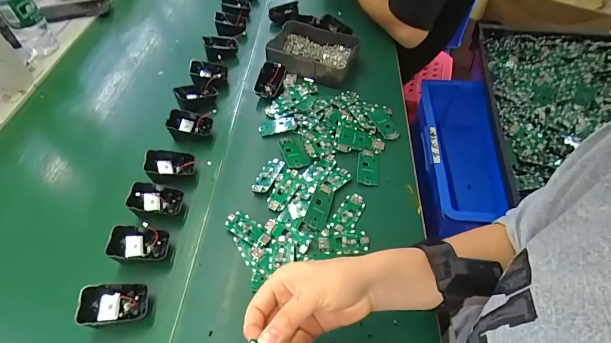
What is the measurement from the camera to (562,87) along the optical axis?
2.393 feet

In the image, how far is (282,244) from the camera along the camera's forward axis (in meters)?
0.453

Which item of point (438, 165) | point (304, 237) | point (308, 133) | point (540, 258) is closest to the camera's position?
point (540, 258)

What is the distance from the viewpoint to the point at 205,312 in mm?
406

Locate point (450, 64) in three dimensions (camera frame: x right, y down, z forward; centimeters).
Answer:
(45.8, -33.7, 112.1)

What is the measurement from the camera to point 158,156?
1.753 feet

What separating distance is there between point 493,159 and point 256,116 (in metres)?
0.661

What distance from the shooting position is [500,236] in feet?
1.283

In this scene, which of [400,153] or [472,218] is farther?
[472,218]

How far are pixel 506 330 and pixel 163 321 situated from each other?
1.172 ft

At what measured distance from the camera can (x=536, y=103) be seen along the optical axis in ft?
2.318

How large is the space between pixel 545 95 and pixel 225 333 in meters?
0.739

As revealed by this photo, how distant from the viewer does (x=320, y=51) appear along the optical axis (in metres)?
0.723

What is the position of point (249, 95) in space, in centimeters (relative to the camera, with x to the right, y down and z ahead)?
(-10.4, -14.0, 65.3)

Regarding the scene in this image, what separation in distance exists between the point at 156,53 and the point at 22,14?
9.54 inches

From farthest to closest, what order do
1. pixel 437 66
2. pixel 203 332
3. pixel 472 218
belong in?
pixel 437 66, pixel 472 218, pixel 203 332

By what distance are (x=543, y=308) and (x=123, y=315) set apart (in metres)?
0.407

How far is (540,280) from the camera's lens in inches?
9.71

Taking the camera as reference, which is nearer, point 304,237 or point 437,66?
point 304,237

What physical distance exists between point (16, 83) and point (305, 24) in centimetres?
56.2

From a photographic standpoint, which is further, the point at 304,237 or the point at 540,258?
the point at 304,237

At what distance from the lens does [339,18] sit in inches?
29.73

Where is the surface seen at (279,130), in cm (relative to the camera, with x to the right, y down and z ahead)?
(-4.3, -6.8, 59.1)
